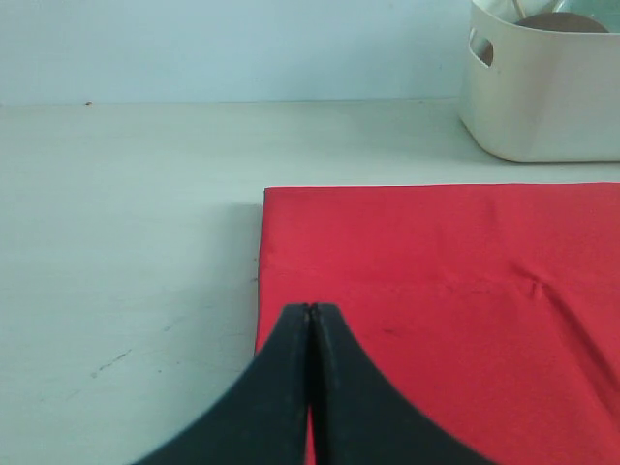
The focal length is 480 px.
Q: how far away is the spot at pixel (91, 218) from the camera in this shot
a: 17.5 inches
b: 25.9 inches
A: a: 17.5 inches
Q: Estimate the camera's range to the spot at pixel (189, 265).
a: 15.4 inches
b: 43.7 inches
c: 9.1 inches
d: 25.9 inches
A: a: 15.4 inches
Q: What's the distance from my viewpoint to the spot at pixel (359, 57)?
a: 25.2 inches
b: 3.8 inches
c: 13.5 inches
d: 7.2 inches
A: a: 25.2 inches
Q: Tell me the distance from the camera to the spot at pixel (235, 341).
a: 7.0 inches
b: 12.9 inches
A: b: 12.9 inches
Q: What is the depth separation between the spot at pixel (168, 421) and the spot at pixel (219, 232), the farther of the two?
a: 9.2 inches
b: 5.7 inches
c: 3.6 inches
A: b: 5.7 inches
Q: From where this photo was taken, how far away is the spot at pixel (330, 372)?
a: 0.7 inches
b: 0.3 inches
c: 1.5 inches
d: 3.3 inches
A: d: 3.3 inches
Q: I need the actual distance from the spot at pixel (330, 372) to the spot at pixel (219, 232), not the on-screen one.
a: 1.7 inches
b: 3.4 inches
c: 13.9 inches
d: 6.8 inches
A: c: 13.9 inches
